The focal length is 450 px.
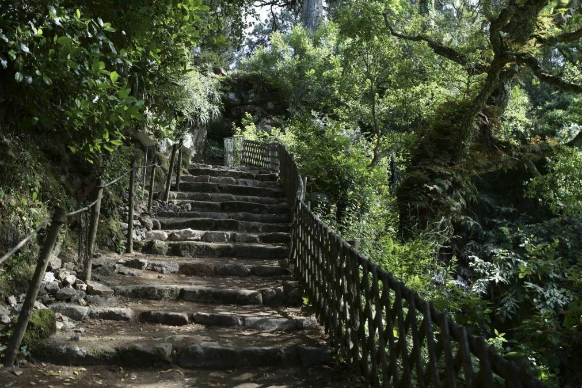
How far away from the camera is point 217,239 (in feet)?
24.8

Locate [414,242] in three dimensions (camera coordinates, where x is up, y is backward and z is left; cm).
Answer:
(-72, -683, -187)

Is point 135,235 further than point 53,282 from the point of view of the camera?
Yes

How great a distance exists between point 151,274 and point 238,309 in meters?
1.58

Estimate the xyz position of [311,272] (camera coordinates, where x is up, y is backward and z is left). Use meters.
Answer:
(-0.91, -5.25, -0.23)

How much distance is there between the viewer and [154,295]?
5262mm

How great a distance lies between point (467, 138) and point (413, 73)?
2.98 meters

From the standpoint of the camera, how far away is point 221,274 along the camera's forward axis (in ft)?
20.7

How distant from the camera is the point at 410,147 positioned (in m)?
10.2

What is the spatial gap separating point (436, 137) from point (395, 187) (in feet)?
4.83

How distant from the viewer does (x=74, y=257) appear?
5344mm

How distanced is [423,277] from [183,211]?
192 inches

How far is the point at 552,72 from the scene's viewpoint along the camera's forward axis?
16109 mm

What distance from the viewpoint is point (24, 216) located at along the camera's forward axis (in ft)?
14.5

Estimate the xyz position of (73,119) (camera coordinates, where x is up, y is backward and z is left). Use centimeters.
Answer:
(64, -388, 186)

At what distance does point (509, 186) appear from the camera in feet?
52.3

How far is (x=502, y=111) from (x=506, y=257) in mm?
3758

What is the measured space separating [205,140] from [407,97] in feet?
34.5

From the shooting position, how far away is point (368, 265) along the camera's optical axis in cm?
346

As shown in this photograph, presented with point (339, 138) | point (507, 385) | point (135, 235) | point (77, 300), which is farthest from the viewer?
point (339, 138)

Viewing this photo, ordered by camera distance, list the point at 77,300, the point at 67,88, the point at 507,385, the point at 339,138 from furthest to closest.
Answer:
1. the point at 339,138
2. the point at 77,300
3. the point at 67,88
4. the point at 507,385

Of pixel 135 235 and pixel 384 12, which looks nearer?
pixel 135 235

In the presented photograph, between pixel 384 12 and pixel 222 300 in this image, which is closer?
pixel 222 300
